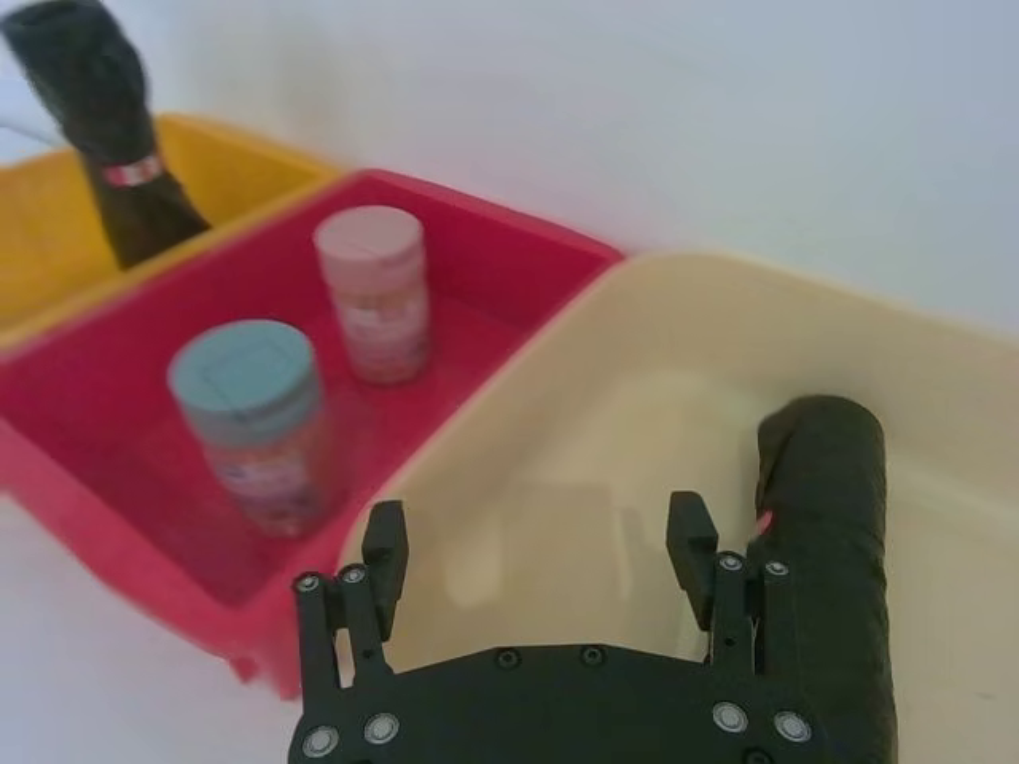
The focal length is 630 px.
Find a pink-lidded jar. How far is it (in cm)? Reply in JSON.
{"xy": [370, 245], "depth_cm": 28.6}
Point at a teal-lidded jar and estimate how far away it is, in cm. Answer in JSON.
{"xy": [245, 381], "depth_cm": 21.9}
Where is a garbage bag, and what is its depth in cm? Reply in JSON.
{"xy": [80, 62], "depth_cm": 27.8}
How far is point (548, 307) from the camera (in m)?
0.345
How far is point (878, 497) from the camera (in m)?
0.244
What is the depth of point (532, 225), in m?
0.330
